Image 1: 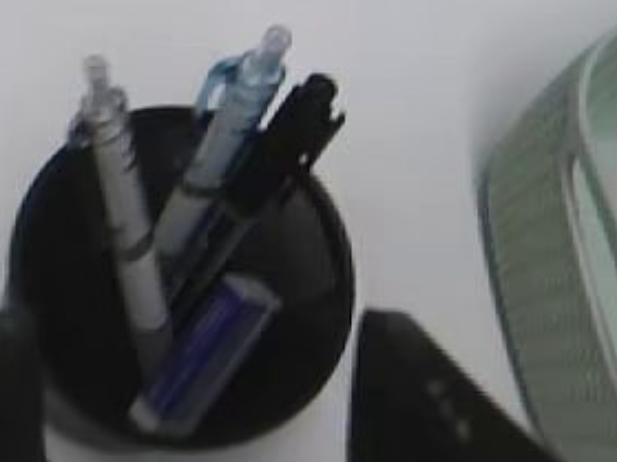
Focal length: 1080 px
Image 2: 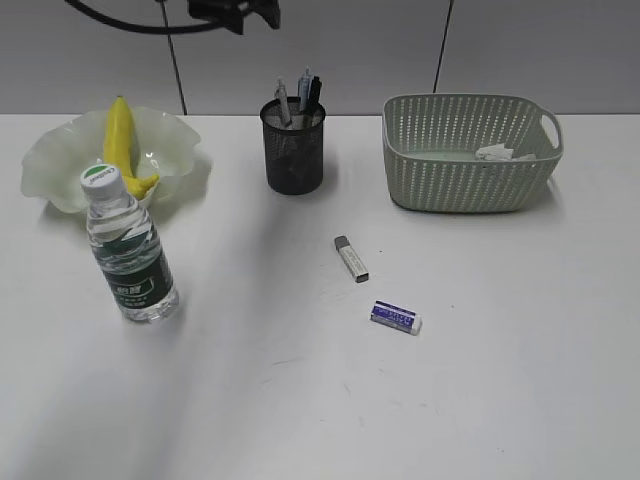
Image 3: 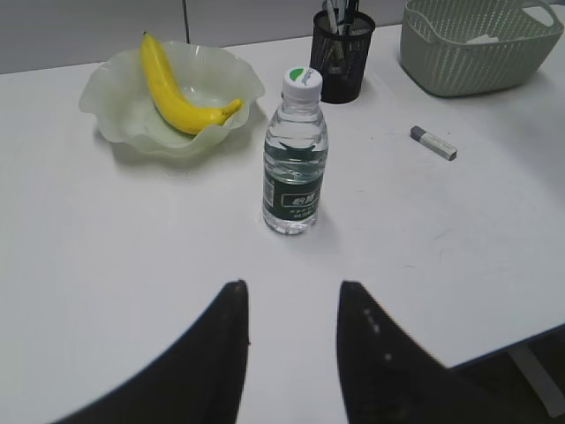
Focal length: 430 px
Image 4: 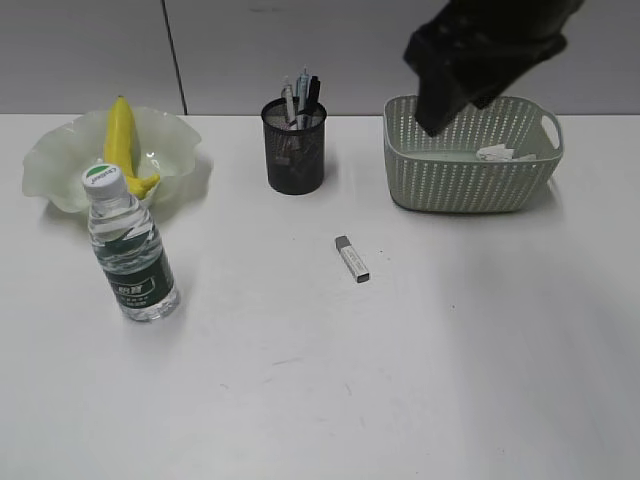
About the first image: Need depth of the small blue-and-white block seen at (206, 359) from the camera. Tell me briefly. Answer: It's about 25.3 cm away.
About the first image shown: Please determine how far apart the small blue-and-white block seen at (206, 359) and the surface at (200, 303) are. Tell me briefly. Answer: Somewhere around 1.8 cm.
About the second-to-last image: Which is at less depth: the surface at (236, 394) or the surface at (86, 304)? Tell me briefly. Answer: The surface at (236, 394).
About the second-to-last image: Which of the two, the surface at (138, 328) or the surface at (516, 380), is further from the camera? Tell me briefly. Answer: The surface at (516, 380) is deeper.
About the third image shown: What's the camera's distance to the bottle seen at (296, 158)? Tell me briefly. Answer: Close to 37.4 cm.
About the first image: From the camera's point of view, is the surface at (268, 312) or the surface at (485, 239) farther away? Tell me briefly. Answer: The surface at (485, 239), I'd say.
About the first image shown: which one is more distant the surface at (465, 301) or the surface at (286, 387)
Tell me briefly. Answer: The surface at (465, 301) lies farther out.
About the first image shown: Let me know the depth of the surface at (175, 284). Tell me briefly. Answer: About 26.8 cm.
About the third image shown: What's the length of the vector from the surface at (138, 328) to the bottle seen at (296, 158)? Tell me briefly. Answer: Around 19.8 cm.
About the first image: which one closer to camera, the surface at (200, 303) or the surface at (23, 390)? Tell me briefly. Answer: The surface at (23, 390), I think.
